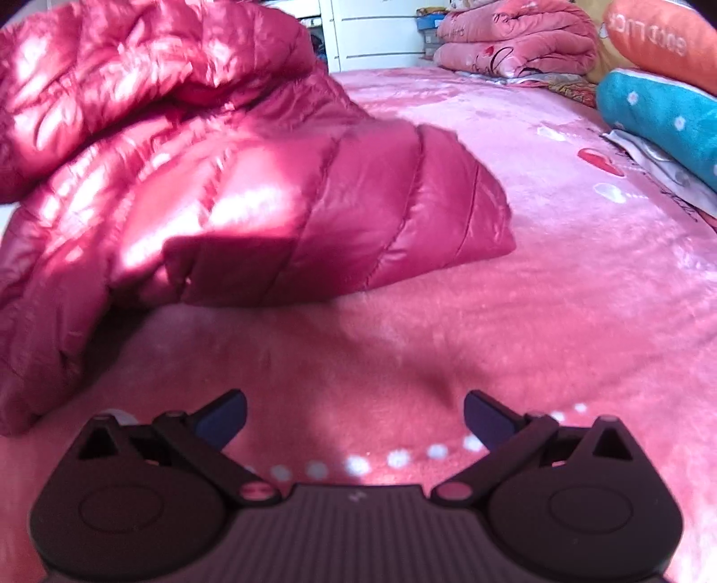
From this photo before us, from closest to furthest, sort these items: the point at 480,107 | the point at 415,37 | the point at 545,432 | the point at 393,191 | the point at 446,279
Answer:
the point at 545,432 → the point at 393,191 → the point at 446,279 → the point at 480,107 → the point at 415,37

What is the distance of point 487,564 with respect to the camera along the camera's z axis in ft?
0.12

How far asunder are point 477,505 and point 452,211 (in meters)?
0.17

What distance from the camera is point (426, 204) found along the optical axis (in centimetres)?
18.4

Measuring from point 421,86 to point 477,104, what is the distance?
209 millimetres

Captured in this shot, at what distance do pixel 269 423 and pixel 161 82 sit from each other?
0.22 metres

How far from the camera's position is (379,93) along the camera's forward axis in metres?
0.60

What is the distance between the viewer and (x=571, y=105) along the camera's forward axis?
583 mm

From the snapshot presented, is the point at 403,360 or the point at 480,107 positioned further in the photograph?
the point at 480,107

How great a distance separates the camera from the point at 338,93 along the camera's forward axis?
30.8cm

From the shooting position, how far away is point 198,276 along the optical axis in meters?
0.16

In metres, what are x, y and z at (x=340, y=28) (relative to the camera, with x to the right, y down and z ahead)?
(-0.113, -1.849, 1.577)

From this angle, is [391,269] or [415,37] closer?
[391,269]

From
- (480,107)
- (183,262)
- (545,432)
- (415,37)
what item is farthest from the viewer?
(415,37)

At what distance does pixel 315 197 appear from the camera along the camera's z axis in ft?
0.52

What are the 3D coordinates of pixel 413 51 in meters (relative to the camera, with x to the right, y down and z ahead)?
(0.375, -1.769, 1.723)

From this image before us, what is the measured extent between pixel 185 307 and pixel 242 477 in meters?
0.19

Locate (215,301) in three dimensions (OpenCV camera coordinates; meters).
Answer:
(-0.088, -0.008, 0.193)

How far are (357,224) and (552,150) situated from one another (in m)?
0.38

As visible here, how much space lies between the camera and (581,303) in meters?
0.19

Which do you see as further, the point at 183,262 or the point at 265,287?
the point at 265,287

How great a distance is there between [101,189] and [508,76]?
104.5 centimetres

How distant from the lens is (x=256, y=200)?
14.7 centimetres
